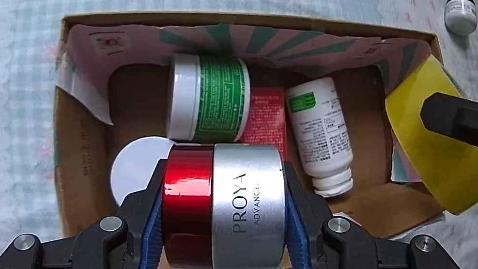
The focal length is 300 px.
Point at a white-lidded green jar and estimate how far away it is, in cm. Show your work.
Position in the image: (208, 108)
Endpoints: (169, 97), (248, 103)
Apparent size = sqrt((248 - 169)^2 + (103 - 97)^2) = 79 px
Real size ≈ 5.7 cm
Distance = focal length * real size / apparent size = 300 * 5.7 / 79 = 21.6 cm
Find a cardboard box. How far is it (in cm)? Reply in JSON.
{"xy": [388, 208], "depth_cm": 22.8}
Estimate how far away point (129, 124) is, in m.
0.25
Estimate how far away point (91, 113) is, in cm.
20.4
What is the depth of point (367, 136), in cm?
29.9
